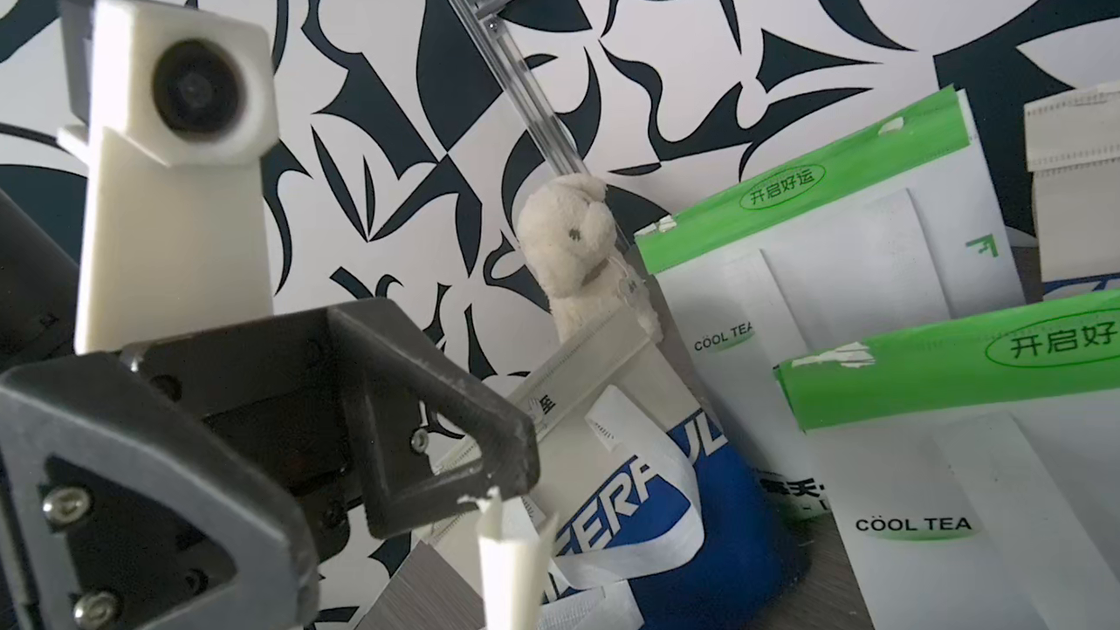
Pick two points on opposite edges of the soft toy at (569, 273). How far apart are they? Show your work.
Actual span ≈ 10.4 cm
Opposite edges: (540, 285), (620, 254)
Span in the image = √((620 - 540)² + (285 - 254)²) = 86 px
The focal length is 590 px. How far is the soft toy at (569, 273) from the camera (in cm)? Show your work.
Distance from the camera = focal length × actual span / span in the image = 590 × 10.4 / 86 = 71.3 cm
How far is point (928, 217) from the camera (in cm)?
34.4
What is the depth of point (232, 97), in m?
0.142
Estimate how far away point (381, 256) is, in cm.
76.0
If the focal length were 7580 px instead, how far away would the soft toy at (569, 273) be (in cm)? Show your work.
Distance from the camera = focal length × actual span / span in the image = 7580 × 10.4 / 86 = 916.7 cm
